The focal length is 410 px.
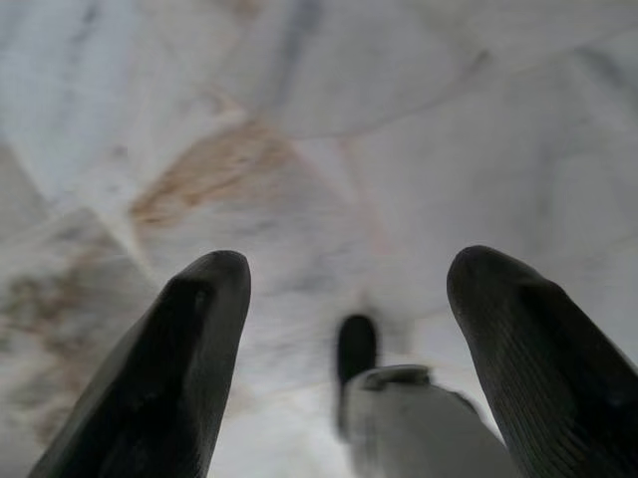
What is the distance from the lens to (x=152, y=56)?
75.8 centimetres

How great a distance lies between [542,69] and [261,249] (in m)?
0.679

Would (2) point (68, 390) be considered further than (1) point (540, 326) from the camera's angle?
Yes

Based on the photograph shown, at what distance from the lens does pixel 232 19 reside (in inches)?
29.70

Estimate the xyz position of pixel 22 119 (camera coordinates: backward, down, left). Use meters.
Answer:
(-0.774, -0.237, 0.584)

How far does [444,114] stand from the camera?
782 millimetres

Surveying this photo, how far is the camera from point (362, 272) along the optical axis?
66.3 cm

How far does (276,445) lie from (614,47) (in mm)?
1013

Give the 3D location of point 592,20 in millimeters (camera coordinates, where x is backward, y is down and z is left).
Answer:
(-831, -461, -557)

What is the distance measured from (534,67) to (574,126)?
0.146m

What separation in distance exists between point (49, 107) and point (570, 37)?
105.6cm

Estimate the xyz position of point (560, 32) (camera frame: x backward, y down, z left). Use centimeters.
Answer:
(-82.8, -43.5, -48.9)

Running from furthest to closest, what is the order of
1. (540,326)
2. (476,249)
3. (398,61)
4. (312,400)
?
1. (398,61)
2. (312,400)
3. (476,249)
4. (540,326)

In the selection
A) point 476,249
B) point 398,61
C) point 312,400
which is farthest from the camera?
point 398,61

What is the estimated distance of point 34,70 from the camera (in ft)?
2.595

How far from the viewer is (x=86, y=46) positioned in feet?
2.577

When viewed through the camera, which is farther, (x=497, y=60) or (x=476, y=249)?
(x=497, y=60)

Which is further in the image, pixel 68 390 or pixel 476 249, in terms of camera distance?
pixel 68 390

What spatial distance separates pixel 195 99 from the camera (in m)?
0.716

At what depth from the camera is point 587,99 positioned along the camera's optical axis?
2.685ft

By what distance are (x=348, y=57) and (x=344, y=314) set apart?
0.477 metres

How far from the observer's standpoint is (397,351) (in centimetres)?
65.4

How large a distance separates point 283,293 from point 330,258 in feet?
0.314
